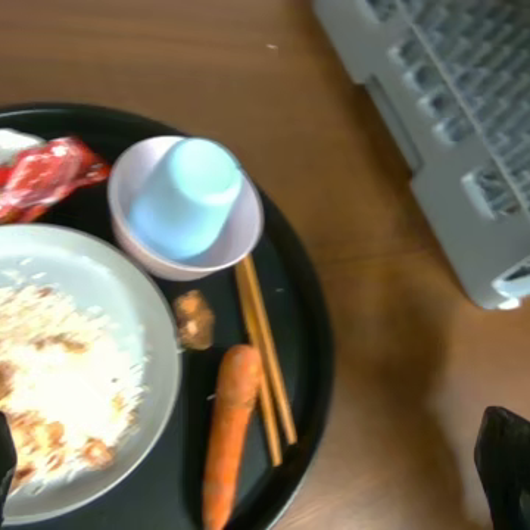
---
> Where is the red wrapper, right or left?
Left.
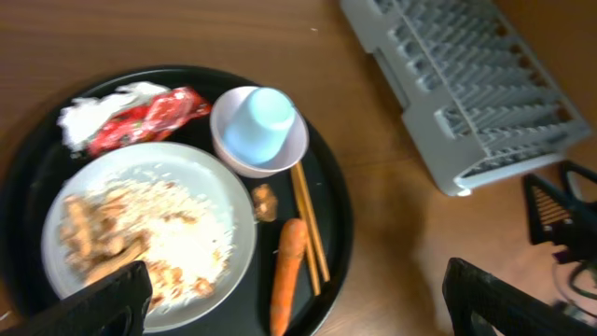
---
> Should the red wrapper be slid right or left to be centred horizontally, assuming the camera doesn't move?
Right.
